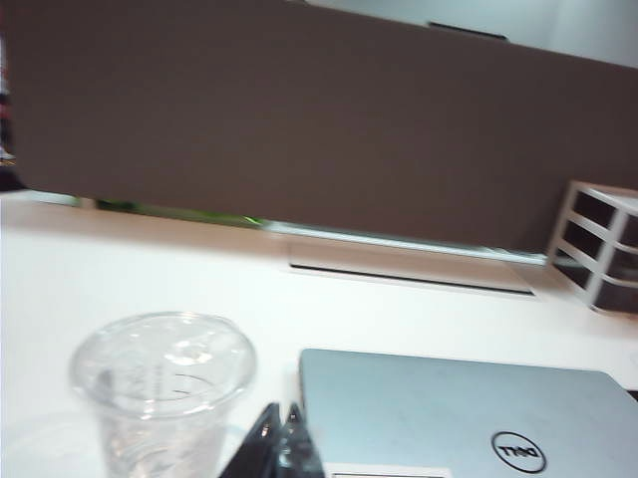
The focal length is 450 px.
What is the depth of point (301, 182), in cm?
70.8
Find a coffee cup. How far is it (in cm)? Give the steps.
Pixel: (159, 399)
Edge pixels: (84, 394), (241, 394)
Size in the image = 241 − 84 = 157 px
Real size ≈ 7.3 cm
Depth = focal length × real size ÷ size in the image = 450 × 7.3 ÷ 157 = 20.9 cm
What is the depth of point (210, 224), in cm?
72.2
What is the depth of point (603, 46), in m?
2.596
